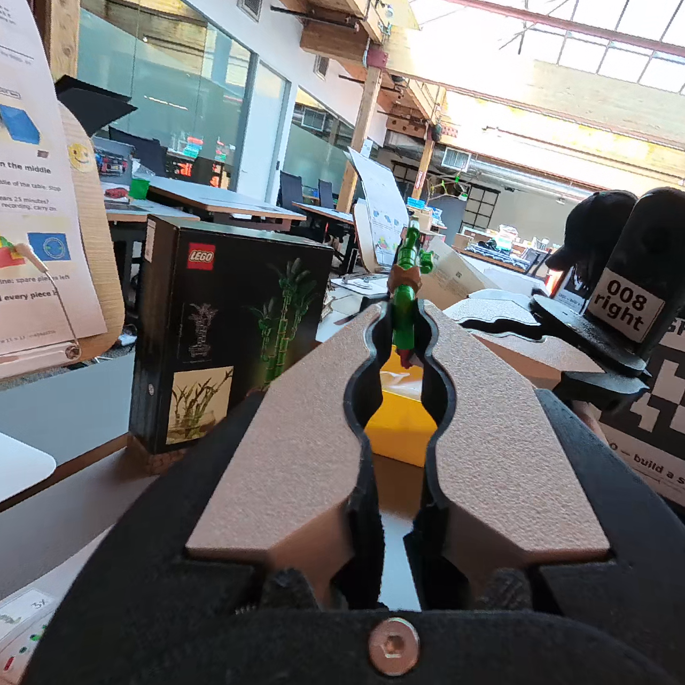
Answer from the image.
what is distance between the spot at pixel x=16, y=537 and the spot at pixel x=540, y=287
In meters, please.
approx. 0.835 m
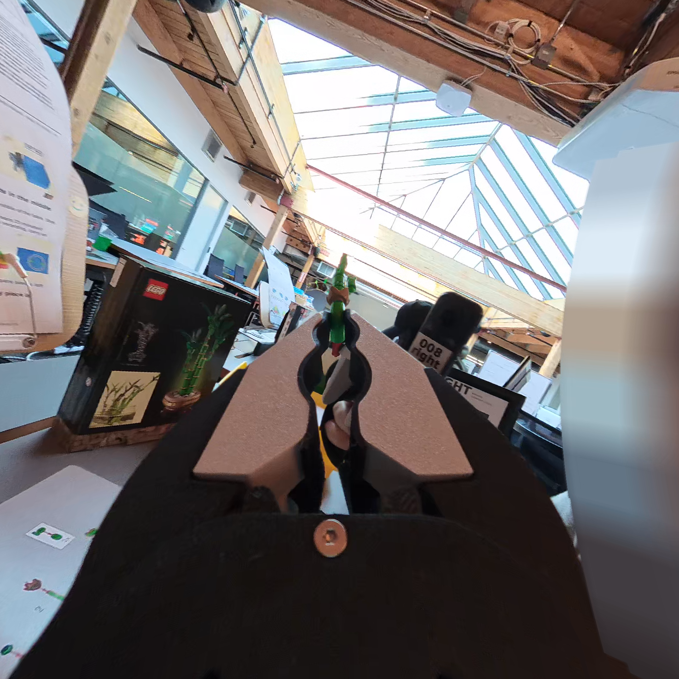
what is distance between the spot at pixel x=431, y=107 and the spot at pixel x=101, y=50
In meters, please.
approx. 4.225 m
